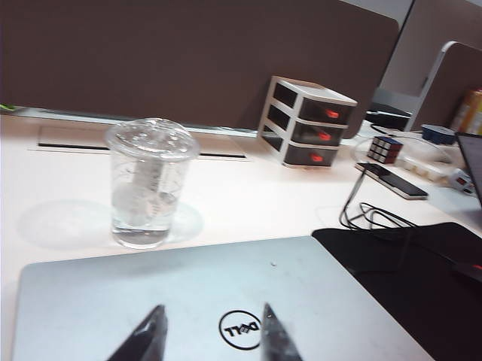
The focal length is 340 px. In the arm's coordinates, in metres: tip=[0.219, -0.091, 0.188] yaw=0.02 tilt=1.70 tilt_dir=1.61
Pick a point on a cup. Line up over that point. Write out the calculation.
Cup: pixel (151, 184)
Going straight down, the gripper lands: below the picture
Offset right in the picture ≈ -0.073 m
Offset up in the picture ≈ 0.238 m
Picture right, in the arm's axes = (cos(yaw), sin(yaw)) = (cos(0.02), sin(0.02)) = (1.000, 0.020)
Picture up, in the arm's axes = (-sin(yaw), cos(yaw)) = (-0.020, 1.000)
Move = offset right × picture right + offset up × picture up = -0.073 × (1.000, 0.020) + 0.238 × (-0.020, 1.000) = (-0.078, 0.237) m
Target = tip + move = (0.219, -0.091) + (-0.078, 0.237) = (0.141, 0.146) m
Length of the move = √((-0.078)² + 0.237²) = 0.250 m
Already lined up (within 0.02 m)? 0.250 ≥ 0.02, so no
